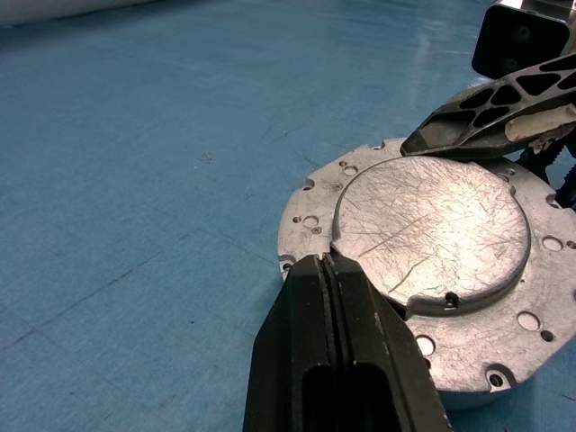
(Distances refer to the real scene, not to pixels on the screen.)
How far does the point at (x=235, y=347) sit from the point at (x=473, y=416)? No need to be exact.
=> 80 mm.
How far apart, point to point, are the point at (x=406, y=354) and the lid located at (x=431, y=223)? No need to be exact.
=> 53 mm.
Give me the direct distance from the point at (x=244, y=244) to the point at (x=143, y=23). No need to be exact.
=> 382 mm.
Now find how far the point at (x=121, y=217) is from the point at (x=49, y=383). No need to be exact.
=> 79 mm.
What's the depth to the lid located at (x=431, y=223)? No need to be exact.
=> 107 mm.
